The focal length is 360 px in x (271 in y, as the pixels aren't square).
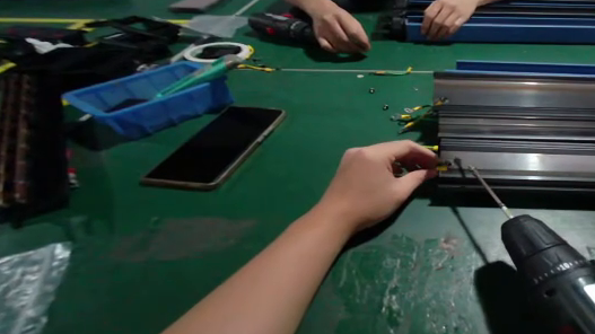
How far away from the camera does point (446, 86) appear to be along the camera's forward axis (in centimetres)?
42.4

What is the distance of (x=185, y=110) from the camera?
1.786 feet

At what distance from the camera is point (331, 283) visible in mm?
315

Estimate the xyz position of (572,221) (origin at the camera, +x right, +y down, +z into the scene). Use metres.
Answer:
(0.248, 0.075, 0.286)

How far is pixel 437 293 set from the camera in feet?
0.917

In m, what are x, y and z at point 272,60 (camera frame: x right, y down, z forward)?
(-0.040, -0.240, 0.672)

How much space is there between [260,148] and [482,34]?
49.0 centimetres

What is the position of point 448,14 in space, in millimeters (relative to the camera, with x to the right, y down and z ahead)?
(255, -376, 602)

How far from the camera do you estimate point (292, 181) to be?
416mm

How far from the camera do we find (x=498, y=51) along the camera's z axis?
59.5cm

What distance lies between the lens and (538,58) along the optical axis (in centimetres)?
55.7

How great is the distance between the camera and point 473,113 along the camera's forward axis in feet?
1.336

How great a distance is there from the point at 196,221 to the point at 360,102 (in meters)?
0.273

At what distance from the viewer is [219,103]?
1.863ft
